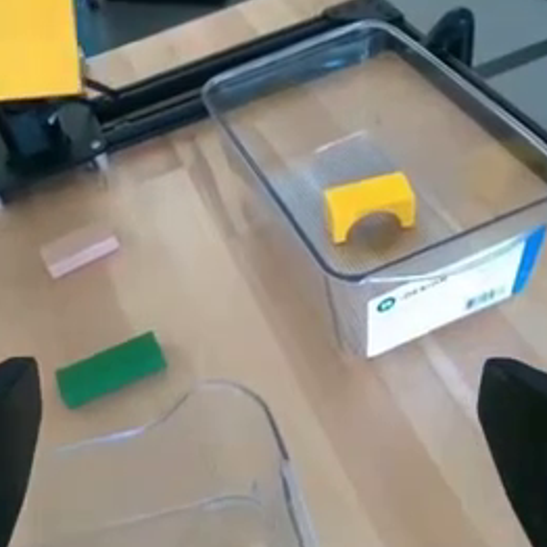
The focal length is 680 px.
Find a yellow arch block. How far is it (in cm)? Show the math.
Location: (374, 207)
Opposite edges: (327, 217), (414, 197)
Span in the image = √((414 − 327)² + (217 − 197)²) = 89 px
Real span ≈ 6.4 cm
Distance = focal length × real span ÷ span in the image = 680 × 6.4 ÷ 89 = 48.9 cm
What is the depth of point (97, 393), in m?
0.46
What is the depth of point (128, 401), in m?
0.46
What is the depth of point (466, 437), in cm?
39.6
